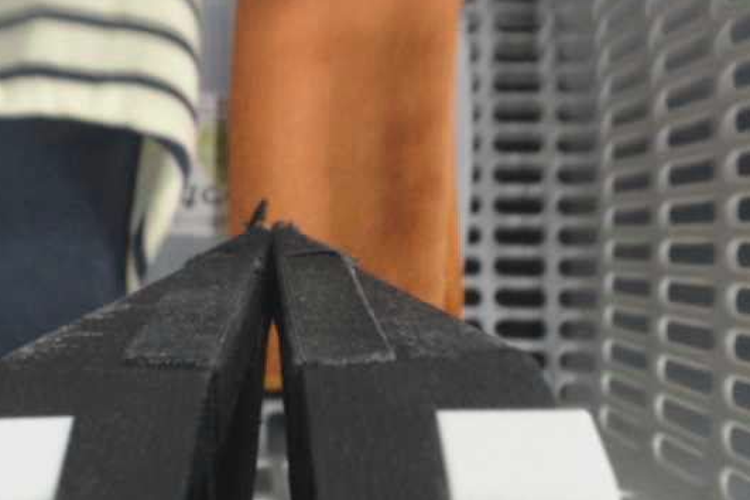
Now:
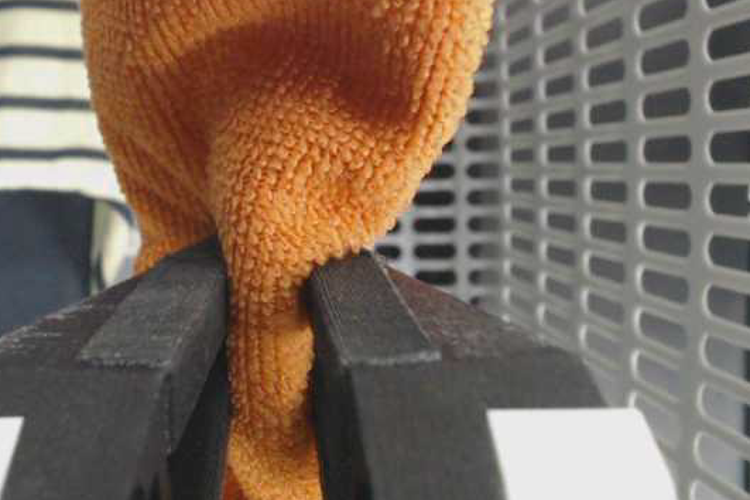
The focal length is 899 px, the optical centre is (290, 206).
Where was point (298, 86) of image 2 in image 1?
out of view
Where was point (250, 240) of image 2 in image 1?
out of view
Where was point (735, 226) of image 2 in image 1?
out of view
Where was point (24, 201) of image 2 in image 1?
[50, 160]
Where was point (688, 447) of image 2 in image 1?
out of view
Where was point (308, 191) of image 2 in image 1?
out of view
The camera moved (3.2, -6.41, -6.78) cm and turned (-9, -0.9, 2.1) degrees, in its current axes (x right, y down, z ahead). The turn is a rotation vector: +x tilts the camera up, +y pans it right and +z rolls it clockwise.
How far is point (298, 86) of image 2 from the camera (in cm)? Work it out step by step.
Match in image 1: out of view, so can't triangulate
Depth by eye ~ 12.8 cm
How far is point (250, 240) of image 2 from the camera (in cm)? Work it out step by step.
Match in image 1: out of view, so can't triangulate
Depth by eye ~ 12.5 cm
